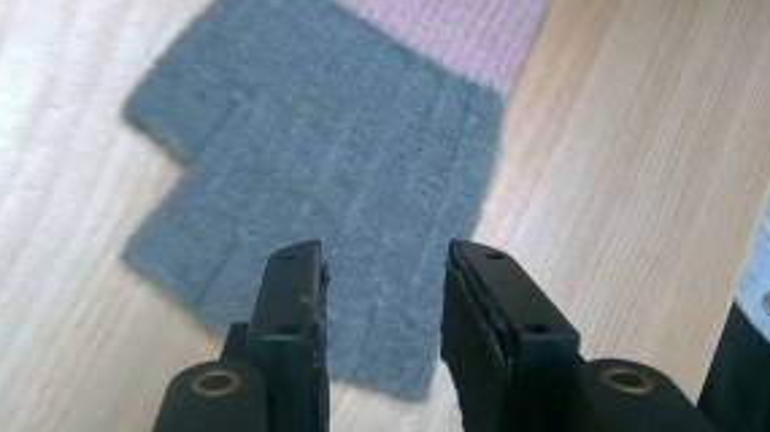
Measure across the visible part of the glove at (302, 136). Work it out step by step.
Physical size ≈ 10.9 cm
Opposite edges: (138, 87), (482, 191)
Size in pixels = √((482 - 138)² + (191 - 87)²) = 359 px
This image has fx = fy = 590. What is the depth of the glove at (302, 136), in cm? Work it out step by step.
Distance = focal length × physical size / size in pixels = 590 × 10.9 / 359 = 17.9 cm
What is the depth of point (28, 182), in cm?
16.1
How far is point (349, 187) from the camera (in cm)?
17.9
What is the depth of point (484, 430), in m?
0.088
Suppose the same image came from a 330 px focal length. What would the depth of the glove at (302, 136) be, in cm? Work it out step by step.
Distance = focal length × physical size / size in pixels = 330 × 10.9 / 359 = 10.0 cm
